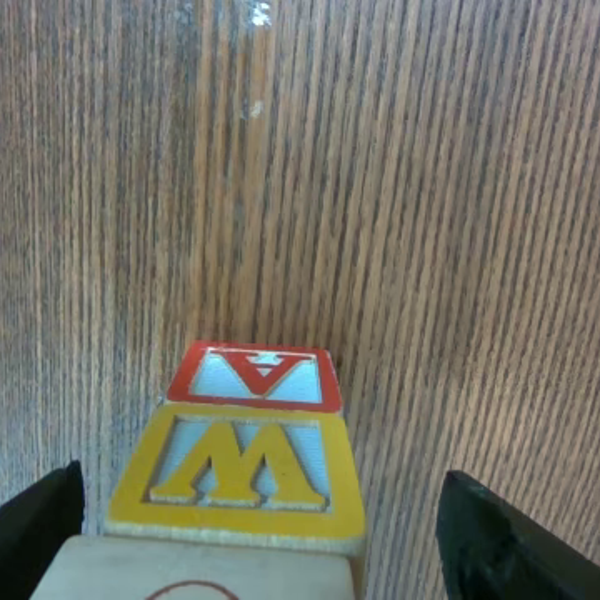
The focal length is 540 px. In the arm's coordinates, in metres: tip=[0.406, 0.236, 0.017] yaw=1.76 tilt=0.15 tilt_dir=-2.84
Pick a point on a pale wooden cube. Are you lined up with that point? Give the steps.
Pale wooden cube: pixel (104, 567)
Where the gripper would land: (261, 418)
Error right in the picture ≈ -0.015 m
Error up in the picture ≈ 0.018 m, after correcting for the viewing angle (in raw pixels, the point is below the landing spot)
Picture right, in the arm's axes = (cos(yaw), sin(yaw)) = (cos(1.76), sin(1.76)) = (-0.188, 0.982)
Picture up, in the arm's axes = (-sin(yaw), cos(yaw)) = (-0.982, -0.188)
Move = error right · picture right + error up · picture up = -0.015 · (-0.188, 0.982) + 0.018 · (-0.982, -0.188) = (-0.015, -0.018) m
Target = tip + move = (0.406, 0.236) + (-0.015, -0.018) = (0.391, 0.218) m
Length of the move = √((-0.015)² + (-0.018)²) = 0.023 m
Lined up (within 0.02 m)? 0.023 ≥ 0.02, so no
